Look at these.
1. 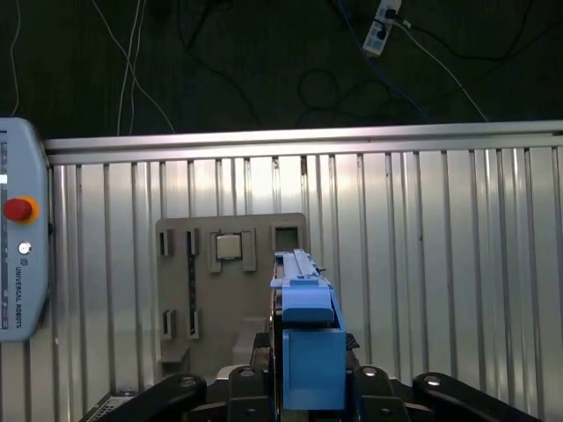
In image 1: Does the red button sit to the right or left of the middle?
Left.

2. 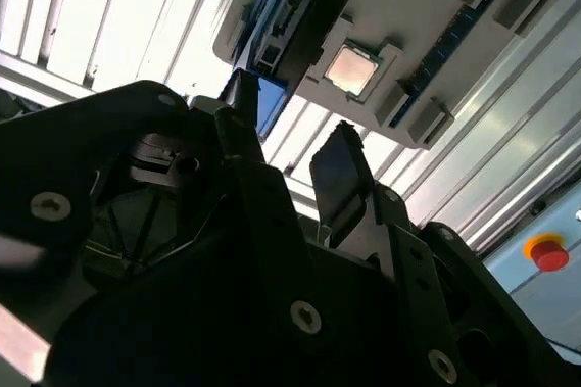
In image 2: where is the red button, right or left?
Right.

